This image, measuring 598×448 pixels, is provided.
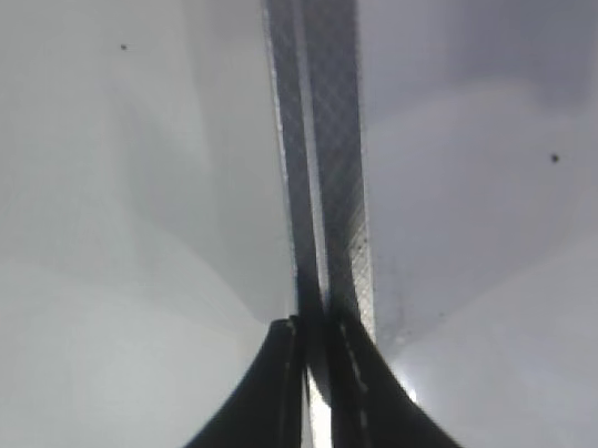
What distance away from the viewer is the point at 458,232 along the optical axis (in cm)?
13.4

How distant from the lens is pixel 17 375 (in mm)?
162

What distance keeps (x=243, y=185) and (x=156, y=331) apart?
53 mm

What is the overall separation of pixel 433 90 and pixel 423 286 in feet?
0.162

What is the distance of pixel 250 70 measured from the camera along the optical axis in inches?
4.76

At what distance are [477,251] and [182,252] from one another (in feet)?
0.252

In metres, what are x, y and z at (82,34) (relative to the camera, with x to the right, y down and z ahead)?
(-0.049, -0.043, 0.125)

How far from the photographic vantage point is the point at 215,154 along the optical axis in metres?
0.134

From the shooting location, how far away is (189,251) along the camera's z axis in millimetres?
146

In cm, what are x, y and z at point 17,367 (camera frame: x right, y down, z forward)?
(-8.1, 4.1, 16.1)

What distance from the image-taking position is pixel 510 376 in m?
0.156

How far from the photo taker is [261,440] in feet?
0.247

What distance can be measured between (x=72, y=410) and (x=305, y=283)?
0.088m

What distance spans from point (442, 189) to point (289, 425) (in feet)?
0.235

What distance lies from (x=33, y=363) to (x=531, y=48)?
0.510 feet

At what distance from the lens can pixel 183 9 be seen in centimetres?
12.1

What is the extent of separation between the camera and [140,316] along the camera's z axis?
15.4 centimetres

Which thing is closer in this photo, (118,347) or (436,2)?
(436,2)

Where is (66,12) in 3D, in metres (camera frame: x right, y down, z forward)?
(-0.052, -0.047, 0.124)
